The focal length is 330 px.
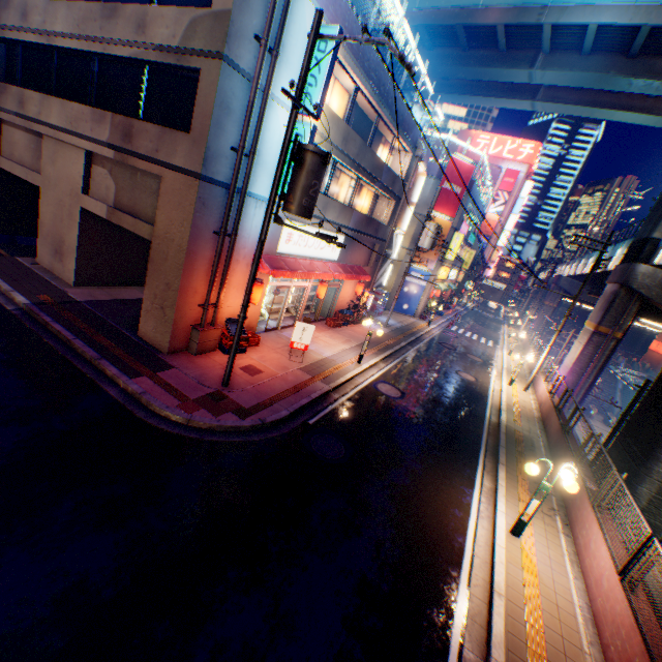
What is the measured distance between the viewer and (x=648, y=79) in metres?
25.2

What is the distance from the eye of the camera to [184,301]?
10.8 m

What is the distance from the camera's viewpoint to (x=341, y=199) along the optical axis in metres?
18.4

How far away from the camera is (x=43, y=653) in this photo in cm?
409

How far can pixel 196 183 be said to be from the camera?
957 cm

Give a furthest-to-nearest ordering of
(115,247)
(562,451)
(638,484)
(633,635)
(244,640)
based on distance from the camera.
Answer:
(115,247)
(562,451)
(638,484)
(633,635)
(244,640)

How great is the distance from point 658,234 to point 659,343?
142ft

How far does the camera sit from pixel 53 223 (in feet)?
45.9

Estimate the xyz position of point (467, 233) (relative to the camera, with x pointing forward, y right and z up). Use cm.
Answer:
(3641, 1496, 1075)

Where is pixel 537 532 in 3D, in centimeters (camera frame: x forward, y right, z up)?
(876, 546, -532)

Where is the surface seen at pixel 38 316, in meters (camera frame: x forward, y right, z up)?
(10.91, -9.64, 0.49)

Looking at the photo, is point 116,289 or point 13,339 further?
point 116,289

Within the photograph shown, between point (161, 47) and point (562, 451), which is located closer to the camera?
point (161, 47)

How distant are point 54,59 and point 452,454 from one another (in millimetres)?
20389

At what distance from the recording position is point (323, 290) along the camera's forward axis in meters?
17.3

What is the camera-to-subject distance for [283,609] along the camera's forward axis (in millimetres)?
5367

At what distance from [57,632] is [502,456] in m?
12.4

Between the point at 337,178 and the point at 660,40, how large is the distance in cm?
2721

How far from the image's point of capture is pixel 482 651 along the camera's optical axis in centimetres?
573

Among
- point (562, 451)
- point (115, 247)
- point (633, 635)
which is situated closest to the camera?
point (633, 635)

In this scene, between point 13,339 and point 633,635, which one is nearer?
point 633,635

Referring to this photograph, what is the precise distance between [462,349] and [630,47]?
1015 inches

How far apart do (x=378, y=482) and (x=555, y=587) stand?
4.31 m
